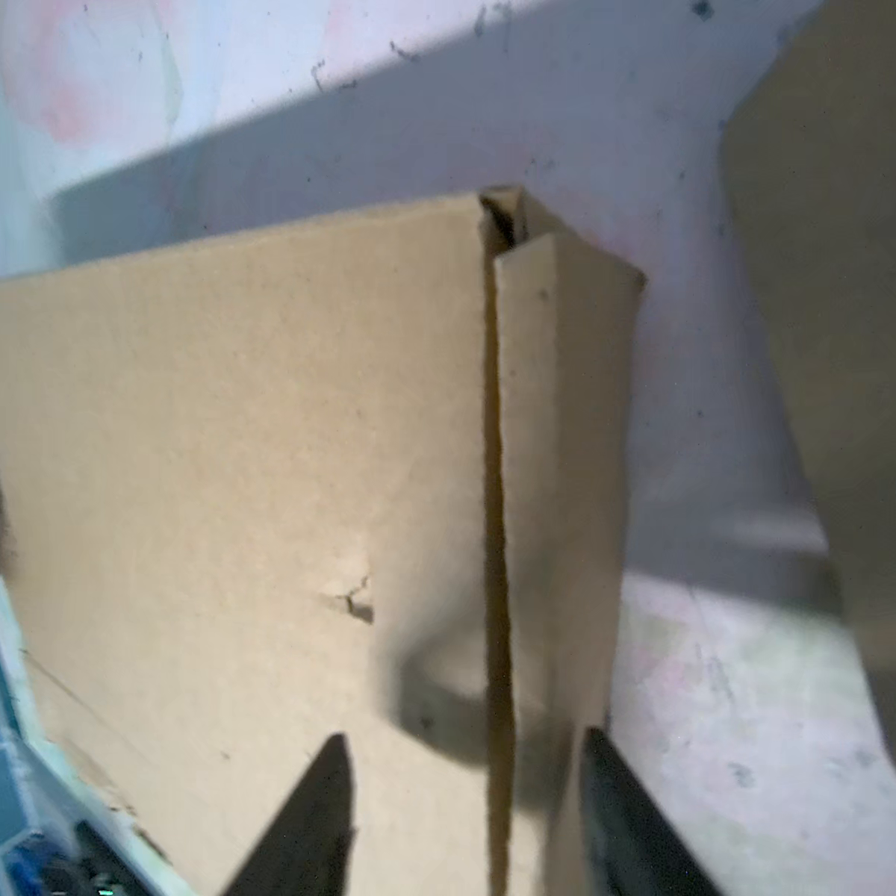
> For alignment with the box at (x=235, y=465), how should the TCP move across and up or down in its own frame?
left 5.1 cm; up 3.5 cm
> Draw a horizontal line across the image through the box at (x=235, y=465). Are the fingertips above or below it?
below
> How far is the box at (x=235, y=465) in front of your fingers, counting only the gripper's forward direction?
~4.6 cm
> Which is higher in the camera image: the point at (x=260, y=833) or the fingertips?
the fingertips
